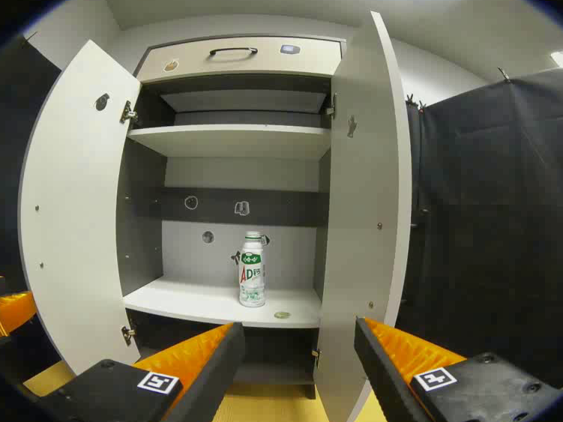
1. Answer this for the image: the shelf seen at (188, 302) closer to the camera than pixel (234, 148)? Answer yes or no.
yes
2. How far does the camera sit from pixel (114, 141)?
about 39.6 centimetres
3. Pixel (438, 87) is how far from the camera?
about 132.6 centimetres
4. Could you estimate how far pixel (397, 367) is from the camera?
about 7.5 centimetres
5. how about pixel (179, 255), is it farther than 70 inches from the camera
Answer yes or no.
no
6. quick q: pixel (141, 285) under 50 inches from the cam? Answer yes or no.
yes
